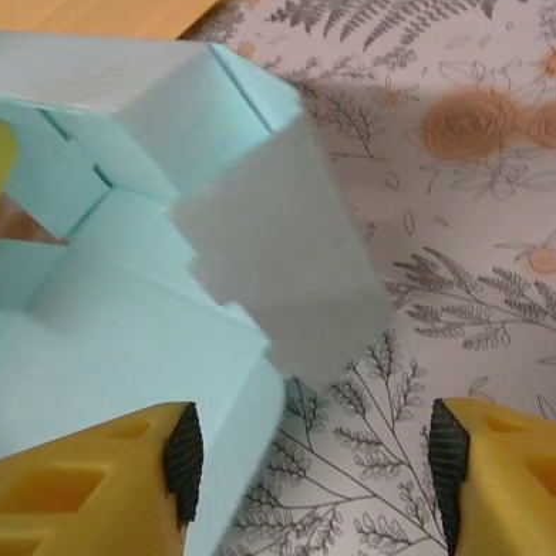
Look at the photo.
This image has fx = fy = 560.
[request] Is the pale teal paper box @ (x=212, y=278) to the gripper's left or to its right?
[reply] Left.
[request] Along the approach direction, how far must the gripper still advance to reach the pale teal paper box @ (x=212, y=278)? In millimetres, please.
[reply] 49 millimetres.
